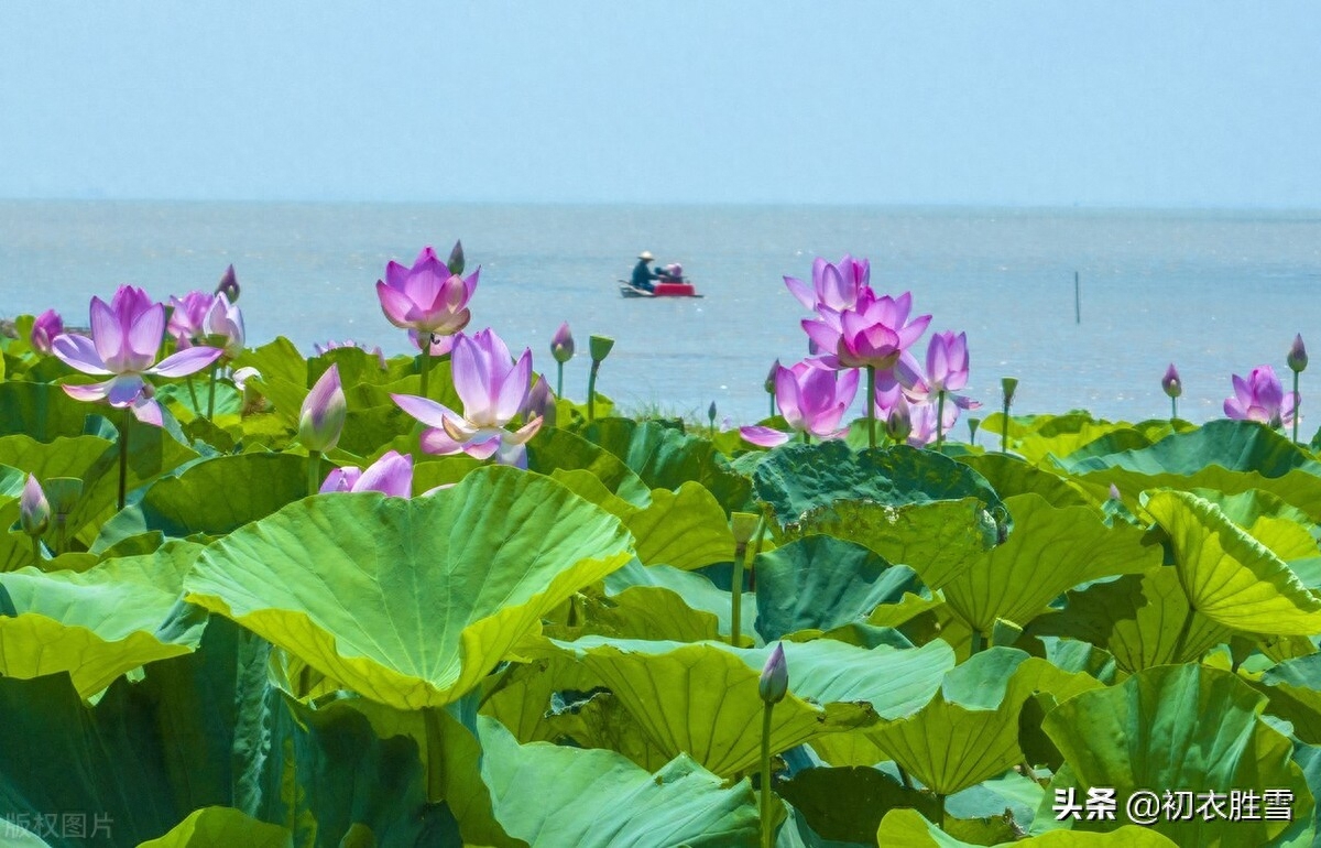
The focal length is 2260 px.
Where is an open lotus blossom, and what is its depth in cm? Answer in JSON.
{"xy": [127, 352], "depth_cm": 339.9}
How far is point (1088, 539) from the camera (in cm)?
297.2
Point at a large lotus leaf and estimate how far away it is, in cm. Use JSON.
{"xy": [411, 577], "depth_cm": 242.8}
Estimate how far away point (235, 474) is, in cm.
306.6
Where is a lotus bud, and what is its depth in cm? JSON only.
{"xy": [324, 412], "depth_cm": 282.1}
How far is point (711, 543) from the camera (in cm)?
325.6
